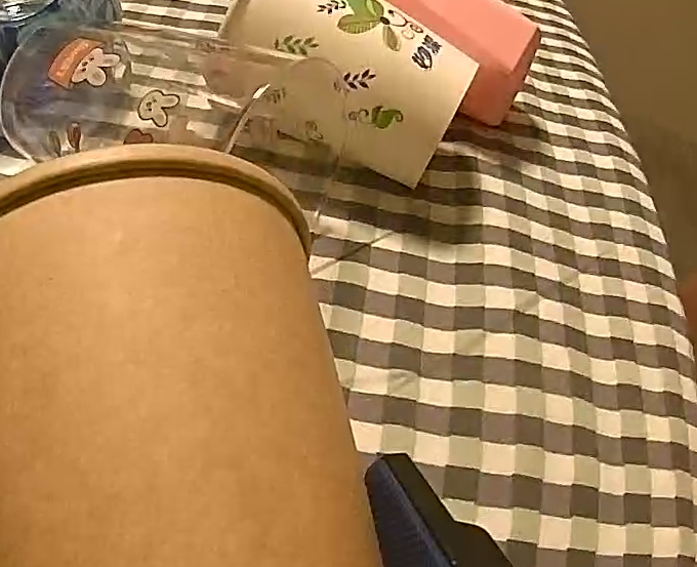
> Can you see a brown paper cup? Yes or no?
yes
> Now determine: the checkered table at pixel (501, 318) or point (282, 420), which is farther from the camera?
the checkered table at pixel (501, 318)
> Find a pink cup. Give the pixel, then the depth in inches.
(440, 10), 9.1 in
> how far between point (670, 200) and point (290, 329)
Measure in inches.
around 49.6 in
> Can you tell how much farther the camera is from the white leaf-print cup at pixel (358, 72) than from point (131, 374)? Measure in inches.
around 4.3 in
